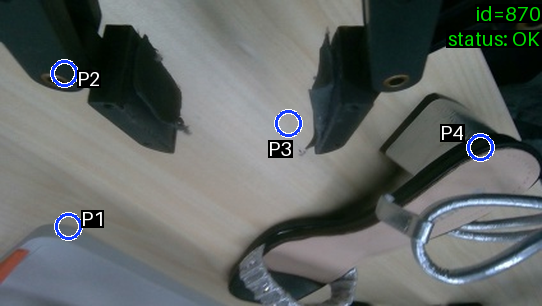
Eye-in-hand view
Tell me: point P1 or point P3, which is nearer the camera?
point P3

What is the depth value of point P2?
6.1 cm

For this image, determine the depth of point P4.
14.9 cm

